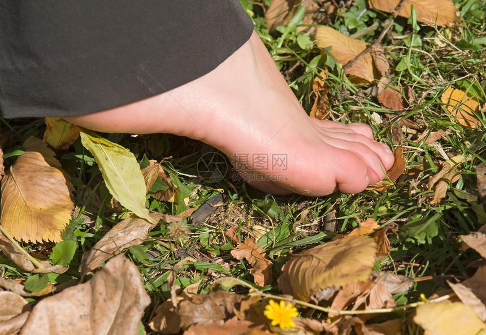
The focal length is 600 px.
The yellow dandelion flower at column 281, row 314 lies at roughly 36.8 centimetres from the camera.
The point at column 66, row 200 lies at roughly 46.9 centimetres from the camera.
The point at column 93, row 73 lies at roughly 39.7 centimetres from the camera.
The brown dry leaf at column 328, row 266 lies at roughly 38.7 centimetres from the camera.
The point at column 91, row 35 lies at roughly 39.0 centimetres from the camera.
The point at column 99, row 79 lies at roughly 39.9 centimetres from the camera.
